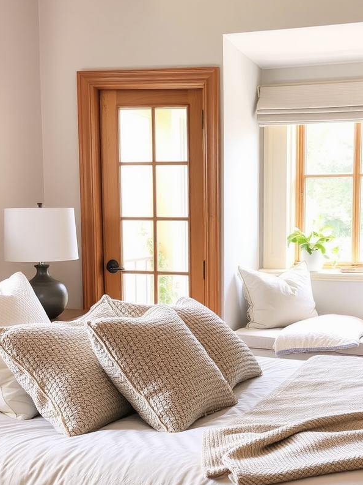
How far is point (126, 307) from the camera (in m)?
2.520
